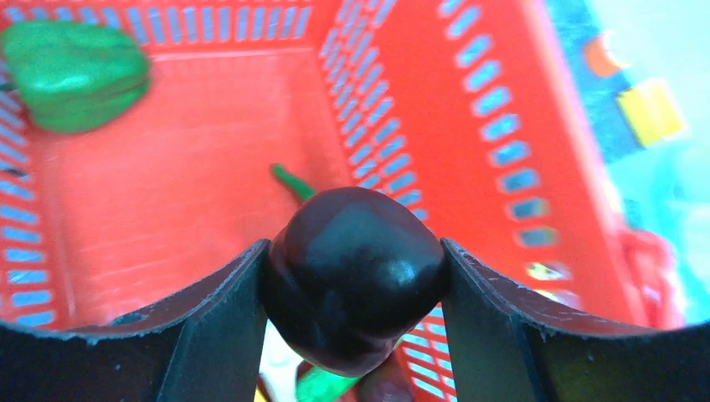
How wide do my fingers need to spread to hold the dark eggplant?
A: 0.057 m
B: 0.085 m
A
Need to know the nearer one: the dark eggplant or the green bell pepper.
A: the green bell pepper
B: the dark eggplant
B
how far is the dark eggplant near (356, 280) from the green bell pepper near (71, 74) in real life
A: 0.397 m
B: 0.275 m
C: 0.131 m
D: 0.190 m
B
